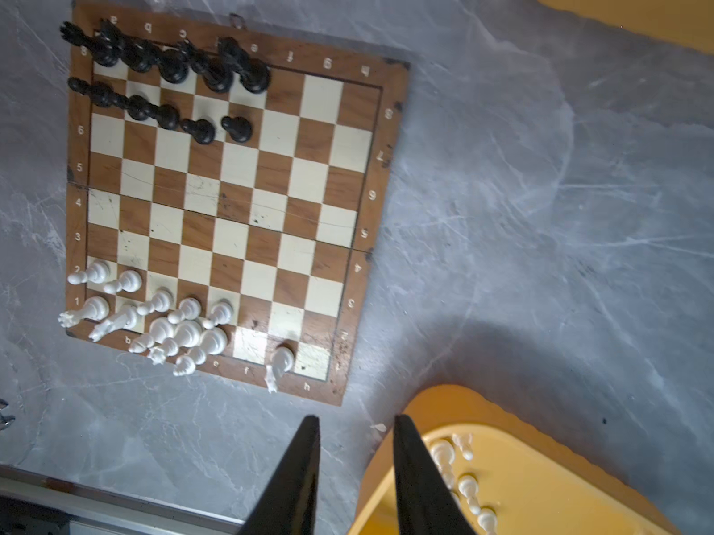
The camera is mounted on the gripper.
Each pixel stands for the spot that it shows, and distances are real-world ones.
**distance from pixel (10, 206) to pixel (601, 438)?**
52.4 cm.

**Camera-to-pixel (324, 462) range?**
27.2 cm.

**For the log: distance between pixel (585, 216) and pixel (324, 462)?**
28.2 cm.

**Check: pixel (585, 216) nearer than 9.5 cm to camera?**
Nope.

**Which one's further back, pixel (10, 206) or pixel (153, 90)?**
Pixel (10, 206).

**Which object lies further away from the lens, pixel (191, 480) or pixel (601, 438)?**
Pixel (191, 480).

